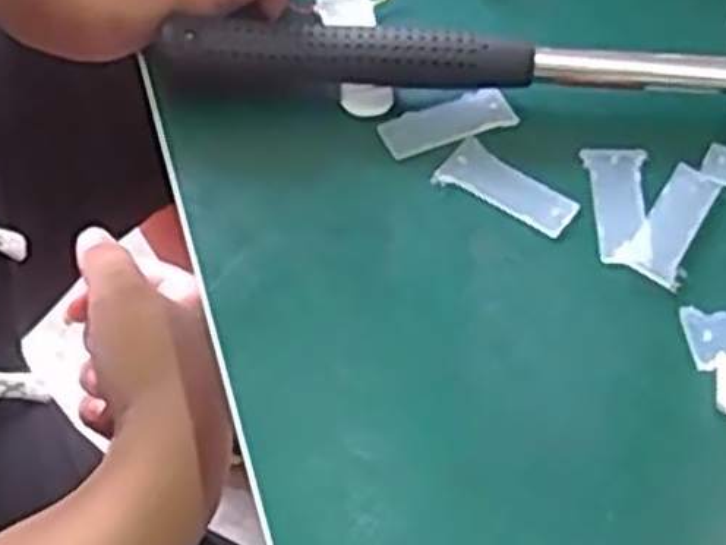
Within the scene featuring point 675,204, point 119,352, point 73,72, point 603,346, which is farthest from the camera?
point 73,72

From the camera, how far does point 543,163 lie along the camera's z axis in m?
0.38

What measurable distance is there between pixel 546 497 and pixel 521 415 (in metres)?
0.03

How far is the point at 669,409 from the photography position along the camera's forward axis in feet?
1.06

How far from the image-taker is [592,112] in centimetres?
39.0

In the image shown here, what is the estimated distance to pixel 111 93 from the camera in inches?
24.70

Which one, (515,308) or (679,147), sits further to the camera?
(679,147)

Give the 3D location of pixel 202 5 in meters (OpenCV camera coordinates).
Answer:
(-0.059, -0.098, 0.397)

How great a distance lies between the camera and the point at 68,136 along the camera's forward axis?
614 mm

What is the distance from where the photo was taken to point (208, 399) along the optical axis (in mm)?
430

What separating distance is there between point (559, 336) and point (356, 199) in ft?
0.28

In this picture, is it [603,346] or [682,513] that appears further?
[603,346]

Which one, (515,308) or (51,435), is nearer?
(515,308)

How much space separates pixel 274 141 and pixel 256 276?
59mm

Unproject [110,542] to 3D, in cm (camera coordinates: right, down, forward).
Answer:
(-9.7, 10.3, 39.6)

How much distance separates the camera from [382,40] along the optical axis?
381mm

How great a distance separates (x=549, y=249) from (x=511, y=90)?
0.224 ft

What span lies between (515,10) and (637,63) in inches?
2.27

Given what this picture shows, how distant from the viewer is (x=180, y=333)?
17.55 inches

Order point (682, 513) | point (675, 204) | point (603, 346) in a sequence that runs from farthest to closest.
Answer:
point (675, 204)
point (603, 346)
point (682, 513)

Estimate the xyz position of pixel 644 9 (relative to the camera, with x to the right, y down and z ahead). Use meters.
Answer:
(0.109, -0.102, 0.425)

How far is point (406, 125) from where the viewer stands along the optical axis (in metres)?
0.39

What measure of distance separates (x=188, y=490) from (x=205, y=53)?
0.17 meters
